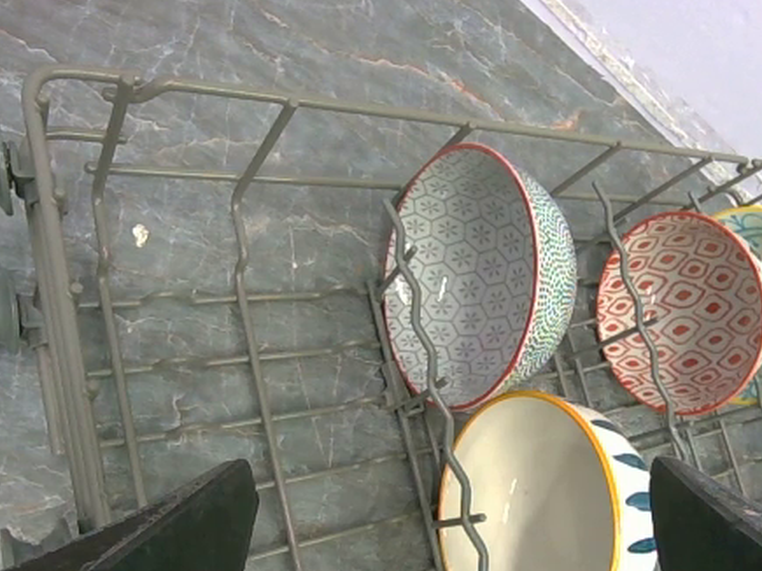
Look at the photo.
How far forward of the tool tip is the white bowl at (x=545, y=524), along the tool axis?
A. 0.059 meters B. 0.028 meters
A.
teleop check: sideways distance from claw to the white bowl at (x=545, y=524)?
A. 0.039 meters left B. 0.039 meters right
B.
